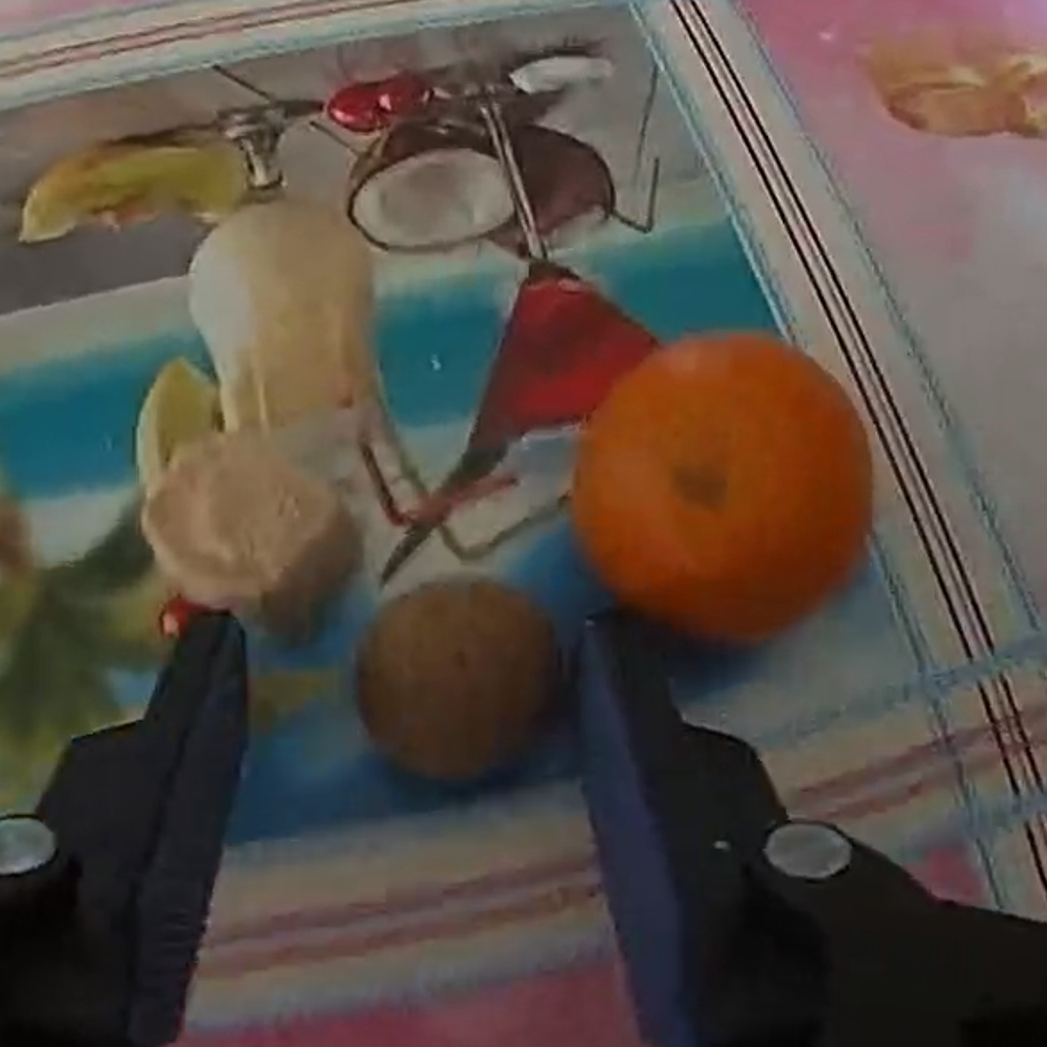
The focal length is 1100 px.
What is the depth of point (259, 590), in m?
0.121
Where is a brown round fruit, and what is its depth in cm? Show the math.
Pixel: (456, 679)
Opposite edges: (360, 712), (560, 646)
Span in the image = sqrt((560 - 360)**2 + (712 - 646)**2) = 211 px
Physical span ~ 2.3 cm
Depth = focal length * physical span / span in the image = 1100 * 2.3 / 211 = 12.0 cm
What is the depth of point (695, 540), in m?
0.117
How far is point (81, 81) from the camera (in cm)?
18.4
